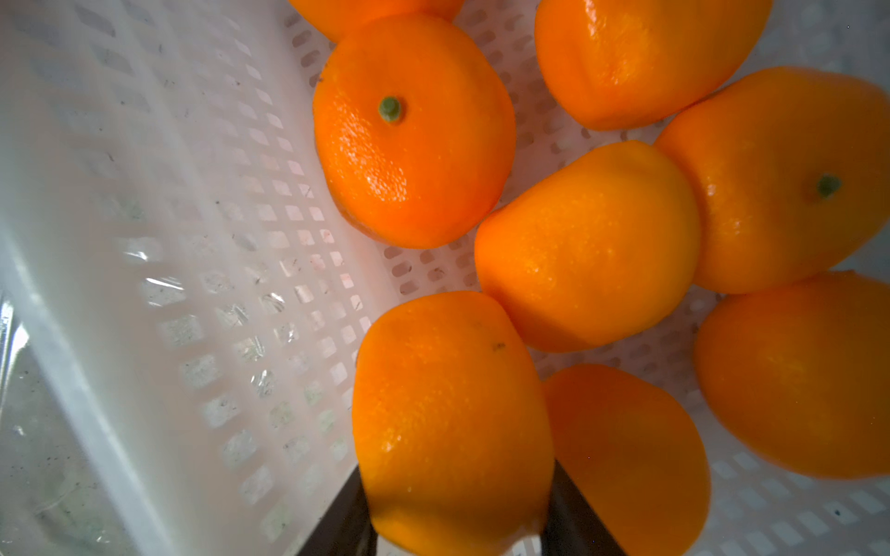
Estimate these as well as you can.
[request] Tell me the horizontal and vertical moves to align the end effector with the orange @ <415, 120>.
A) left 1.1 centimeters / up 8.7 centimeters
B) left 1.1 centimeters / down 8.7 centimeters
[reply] A
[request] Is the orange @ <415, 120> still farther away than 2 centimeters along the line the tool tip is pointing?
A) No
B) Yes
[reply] B
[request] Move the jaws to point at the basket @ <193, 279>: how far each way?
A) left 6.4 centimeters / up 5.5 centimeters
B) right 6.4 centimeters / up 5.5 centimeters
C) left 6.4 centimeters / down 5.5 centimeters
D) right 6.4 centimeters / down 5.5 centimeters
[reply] A
